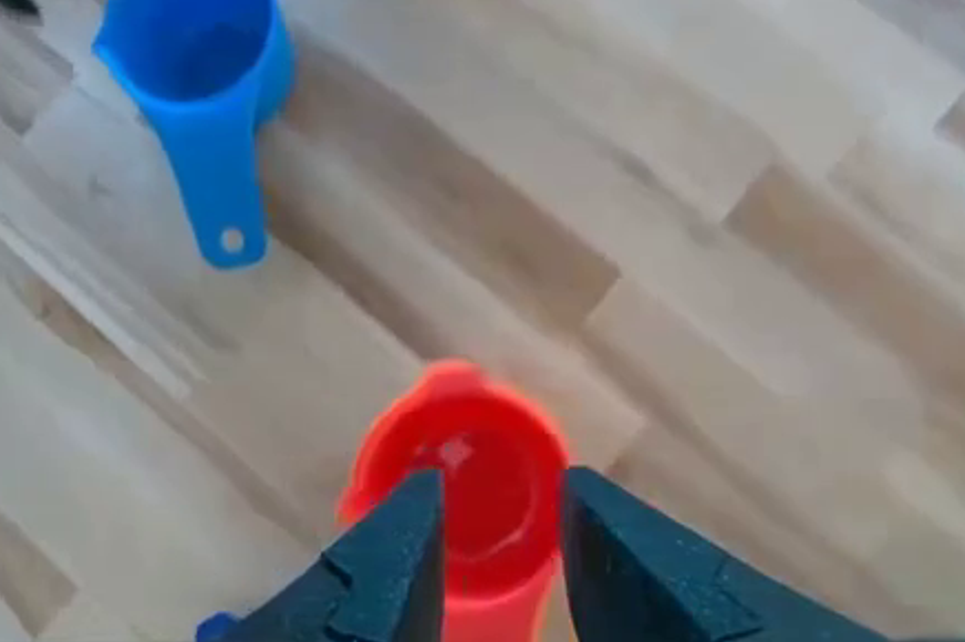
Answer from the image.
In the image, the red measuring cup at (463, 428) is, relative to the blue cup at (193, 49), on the right.
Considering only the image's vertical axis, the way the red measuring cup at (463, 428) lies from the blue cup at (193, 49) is down.
